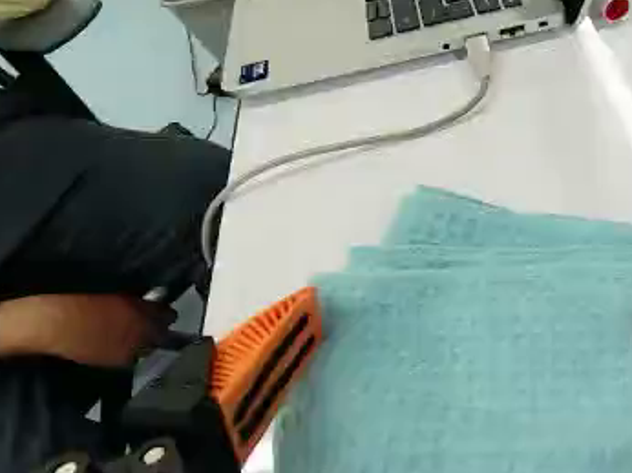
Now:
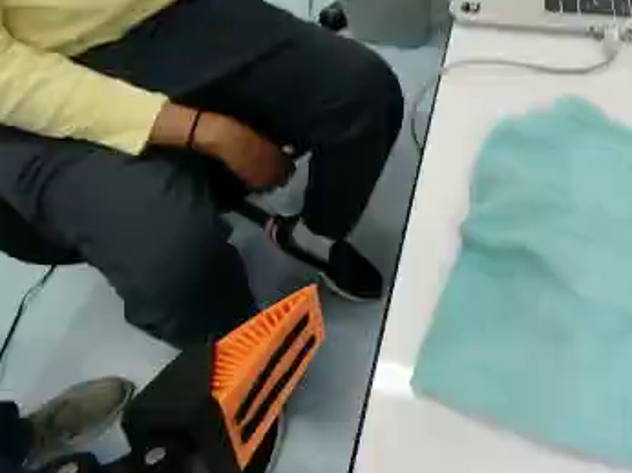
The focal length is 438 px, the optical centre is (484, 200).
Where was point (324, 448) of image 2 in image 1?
out of view
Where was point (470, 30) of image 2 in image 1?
[259, 109]
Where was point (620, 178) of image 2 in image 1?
[540, 345]
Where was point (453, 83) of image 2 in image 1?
[244, 209]
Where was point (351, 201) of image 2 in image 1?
hidden
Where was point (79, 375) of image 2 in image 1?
out of view
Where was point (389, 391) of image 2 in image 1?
out of view
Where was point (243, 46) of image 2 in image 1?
[32, 195]
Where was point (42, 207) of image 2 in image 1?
out of view
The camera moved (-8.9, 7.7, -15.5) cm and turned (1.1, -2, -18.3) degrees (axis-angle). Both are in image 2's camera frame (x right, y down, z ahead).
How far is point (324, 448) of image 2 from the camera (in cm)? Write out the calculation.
Match in image 1: out of view, so can't triangulate
Depth ≈ 89.4 cm
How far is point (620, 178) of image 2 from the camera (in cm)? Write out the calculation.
Match in image 1: (540, 345)
Lens distortion: small
Corrected for the turn = (540, 345) rotated by (-1.1, 2, 18.3) degrees = (505, 368)
Parallax in y = 368 - 178 = 190 px
Pixels from centre = 368 - 200 = 168 px
Depth = (focal length · move down - pixels from centre · move ahead) / parallax = (438 · 7.7 - 168 · (-15.5)) / 190 = (3372.6 - (-2604)) / 190 = 5976.6 / 190 = 31.5 cm
